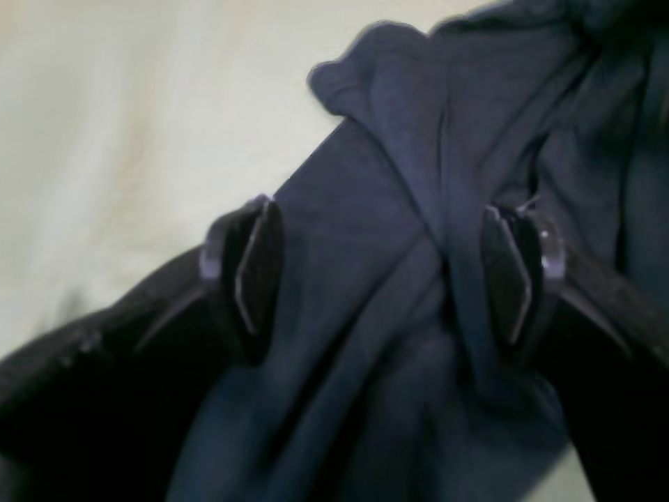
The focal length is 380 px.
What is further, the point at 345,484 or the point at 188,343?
the point at 345,484

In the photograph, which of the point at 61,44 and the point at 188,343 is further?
the point at 61,44

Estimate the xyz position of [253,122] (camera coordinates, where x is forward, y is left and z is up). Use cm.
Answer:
(23.8, 4.8, 7.8)

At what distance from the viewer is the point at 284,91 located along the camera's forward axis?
0.796 ft

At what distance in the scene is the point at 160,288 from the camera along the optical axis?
0.074m

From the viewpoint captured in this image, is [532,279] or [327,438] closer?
[532,279]

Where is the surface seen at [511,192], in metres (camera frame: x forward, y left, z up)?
(0.207, -0.103, 0.034)

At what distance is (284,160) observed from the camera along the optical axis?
230mm

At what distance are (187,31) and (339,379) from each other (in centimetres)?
23.6

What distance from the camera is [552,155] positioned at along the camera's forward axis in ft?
0.672

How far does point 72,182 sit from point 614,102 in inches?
12.68

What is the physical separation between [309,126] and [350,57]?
2.20 inches

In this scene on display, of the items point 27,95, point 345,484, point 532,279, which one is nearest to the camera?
point 532,279

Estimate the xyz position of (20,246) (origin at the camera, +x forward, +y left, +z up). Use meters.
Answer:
(0.228, 0.168, 0.002)

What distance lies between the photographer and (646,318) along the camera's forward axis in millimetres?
54

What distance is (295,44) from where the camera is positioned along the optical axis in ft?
0.822

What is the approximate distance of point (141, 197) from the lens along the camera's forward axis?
230mm

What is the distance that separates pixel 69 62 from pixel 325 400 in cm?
25.7

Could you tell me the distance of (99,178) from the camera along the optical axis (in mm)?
235

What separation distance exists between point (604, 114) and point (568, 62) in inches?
1.86

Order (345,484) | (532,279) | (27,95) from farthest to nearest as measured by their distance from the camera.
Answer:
(27,95) → (345,484) → (532,279)

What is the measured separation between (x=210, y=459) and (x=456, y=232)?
0.528 feet

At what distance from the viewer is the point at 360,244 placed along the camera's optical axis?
0.205m
